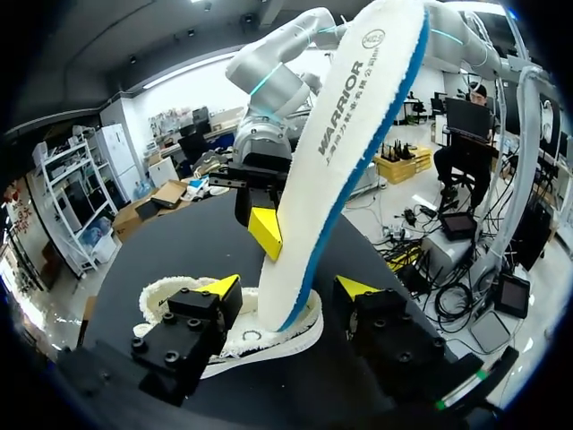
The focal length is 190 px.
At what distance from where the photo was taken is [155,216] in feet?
3.726

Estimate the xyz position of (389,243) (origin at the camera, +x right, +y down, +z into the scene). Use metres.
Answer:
(0.738, 0.242, 1.235)

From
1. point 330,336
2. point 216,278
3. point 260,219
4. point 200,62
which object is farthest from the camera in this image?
point 200,62

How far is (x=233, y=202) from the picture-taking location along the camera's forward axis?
20.99 inches

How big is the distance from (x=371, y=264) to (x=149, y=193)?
1.796 m

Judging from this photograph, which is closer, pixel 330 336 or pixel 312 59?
pixel 330 336

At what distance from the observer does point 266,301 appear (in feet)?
0.480

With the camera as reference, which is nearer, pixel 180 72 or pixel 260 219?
pixel 260 219

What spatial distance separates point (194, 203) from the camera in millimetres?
592

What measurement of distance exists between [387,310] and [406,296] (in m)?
0.193

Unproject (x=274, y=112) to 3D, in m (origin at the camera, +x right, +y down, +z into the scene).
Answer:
(-0.024, -0.171, 0.299)

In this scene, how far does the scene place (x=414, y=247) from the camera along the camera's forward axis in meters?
1.063

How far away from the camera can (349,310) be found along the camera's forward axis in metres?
0.084

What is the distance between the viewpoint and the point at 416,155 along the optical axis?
6.317 feet

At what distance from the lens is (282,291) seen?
116 mm

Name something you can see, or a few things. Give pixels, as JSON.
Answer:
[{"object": "shoe", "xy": [260, 336]}]

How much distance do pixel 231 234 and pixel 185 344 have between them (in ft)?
1.203

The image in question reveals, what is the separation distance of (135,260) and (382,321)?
572 millimetres
